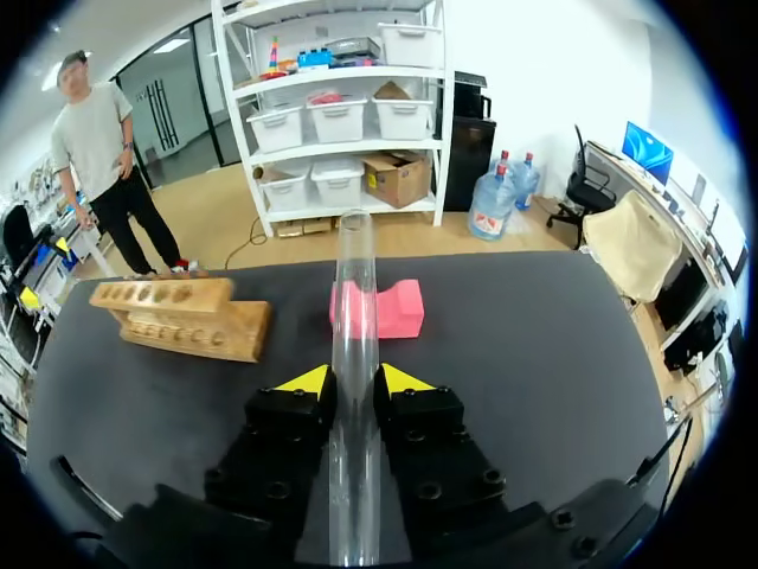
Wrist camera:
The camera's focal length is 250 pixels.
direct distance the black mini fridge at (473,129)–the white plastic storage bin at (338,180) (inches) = 35.5
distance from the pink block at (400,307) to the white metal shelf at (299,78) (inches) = 49.3
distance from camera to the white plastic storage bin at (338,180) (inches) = 53.5
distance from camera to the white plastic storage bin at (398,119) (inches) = 42.6
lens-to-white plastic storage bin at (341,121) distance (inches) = 42.8
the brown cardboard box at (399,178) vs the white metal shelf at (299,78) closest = white metal shelf
